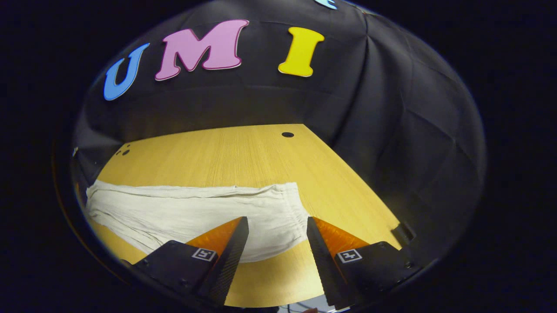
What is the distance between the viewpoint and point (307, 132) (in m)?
0.64

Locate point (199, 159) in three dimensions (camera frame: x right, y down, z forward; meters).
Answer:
(-0.262, -0.004, 0.408)

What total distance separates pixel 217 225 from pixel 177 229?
8.6cm

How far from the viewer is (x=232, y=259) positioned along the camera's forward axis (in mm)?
70

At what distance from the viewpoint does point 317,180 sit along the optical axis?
1.179 ft

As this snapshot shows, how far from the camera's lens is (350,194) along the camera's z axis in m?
0.31

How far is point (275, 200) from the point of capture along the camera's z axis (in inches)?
11.08

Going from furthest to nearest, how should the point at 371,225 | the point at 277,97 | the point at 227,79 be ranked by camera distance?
the point at 277,97, the point at 227,79, the point at 371,225

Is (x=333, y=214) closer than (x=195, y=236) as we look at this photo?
No

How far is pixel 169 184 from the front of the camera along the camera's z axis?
0.29 meters

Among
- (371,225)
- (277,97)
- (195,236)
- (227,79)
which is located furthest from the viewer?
(277,97)

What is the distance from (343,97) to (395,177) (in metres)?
0.55

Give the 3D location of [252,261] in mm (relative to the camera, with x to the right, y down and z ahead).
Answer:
(-44, 185, 165)

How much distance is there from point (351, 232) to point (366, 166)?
1.777 feet

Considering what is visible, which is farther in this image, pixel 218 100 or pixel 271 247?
pixel 218 100

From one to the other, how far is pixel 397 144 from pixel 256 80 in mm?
711

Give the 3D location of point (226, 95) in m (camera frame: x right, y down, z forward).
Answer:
(-0.219, -0.303, 0.487)

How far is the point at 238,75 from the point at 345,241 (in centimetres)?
60.1

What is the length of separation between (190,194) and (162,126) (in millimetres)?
496

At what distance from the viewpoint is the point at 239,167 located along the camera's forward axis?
391mm

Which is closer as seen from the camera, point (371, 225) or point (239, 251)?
point (239, 251)

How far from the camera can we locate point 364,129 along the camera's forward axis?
60.9 cm

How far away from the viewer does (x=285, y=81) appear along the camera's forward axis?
50.5 cm
